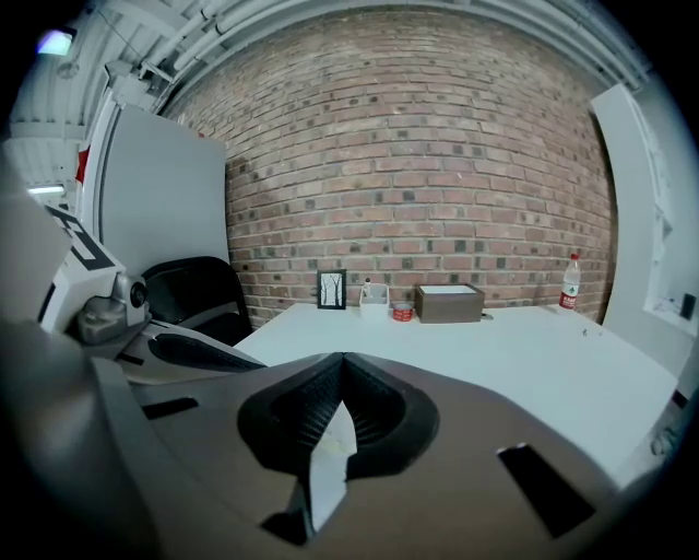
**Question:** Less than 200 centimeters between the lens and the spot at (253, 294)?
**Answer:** yes

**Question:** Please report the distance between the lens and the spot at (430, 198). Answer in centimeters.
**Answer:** 50.0 centimeters

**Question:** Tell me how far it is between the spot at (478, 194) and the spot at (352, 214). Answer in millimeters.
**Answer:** 463 millimeters

